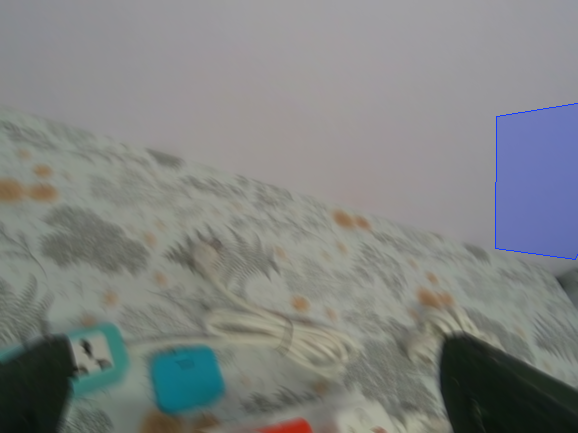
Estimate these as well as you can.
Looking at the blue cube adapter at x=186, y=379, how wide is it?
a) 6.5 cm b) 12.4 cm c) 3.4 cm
a) 6.5 cm
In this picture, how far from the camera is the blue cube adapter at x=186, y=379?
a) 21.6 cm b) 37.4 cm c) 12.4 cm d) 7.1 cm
b) 37.4 cm
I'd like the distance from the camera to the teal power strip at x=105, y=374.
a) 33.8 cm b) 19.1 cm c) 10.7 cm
a) 33.8 cm
